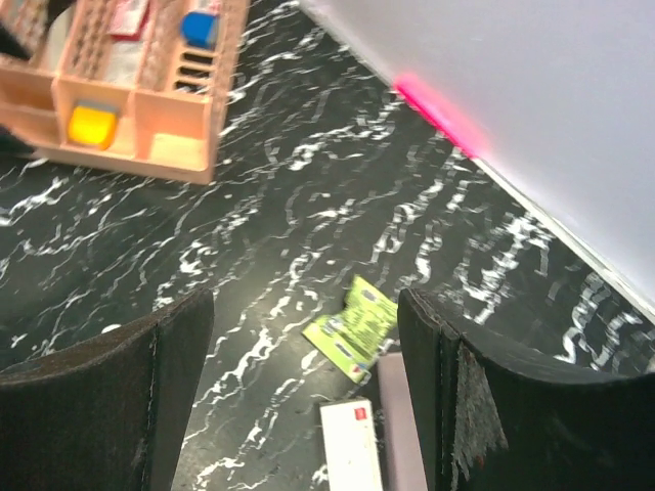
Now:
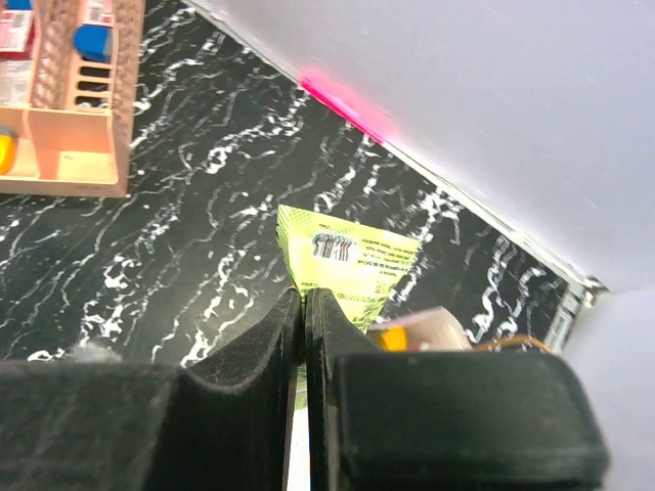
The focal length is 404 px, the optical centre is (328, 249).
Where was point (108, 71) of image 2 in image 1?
[210, 59]
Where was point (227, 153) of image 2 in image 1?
[313, 152]
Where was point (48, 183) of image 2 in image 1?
[141, 163]
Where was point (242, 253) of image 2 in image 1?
[315, 255]
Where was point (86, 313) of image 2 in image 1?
[159, 294]
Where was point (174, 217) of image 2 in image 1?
[253, 210]
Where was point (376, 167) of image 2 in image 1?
[464, 182]
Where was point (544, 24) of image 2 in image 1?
out of view
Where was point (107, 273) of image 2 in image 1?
[184, 258]
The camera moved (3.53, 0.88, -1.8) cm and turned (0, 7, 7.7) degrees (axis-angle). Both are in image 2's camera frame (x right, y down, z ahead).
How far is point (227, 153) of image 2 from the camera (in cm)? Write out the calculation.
Match in image 1: (313, 152)
Lens distortion: small
With the camera's turn undone = (313, 152) rotated by (0, -7, -7.7) degrees = (250, 157)
Parallax in x = 250 − 227 = 23 px
Pixels from centre = 250 − 328 = -78 px
Depth = (focal length × move right − pixels from centre × move ahead) ÷ parallax = (404 × 3.53 − (-78) × (-1.8)) ÷ 23 = (1426.12 − 140.4) ÷ 23 = 1285.72 ÷ 23 = 55.9 cm
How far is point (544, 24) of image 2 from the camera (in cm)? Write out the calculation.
Match in image 1: out of view, so can't triangulate
Depth ≈ 39.0 cm
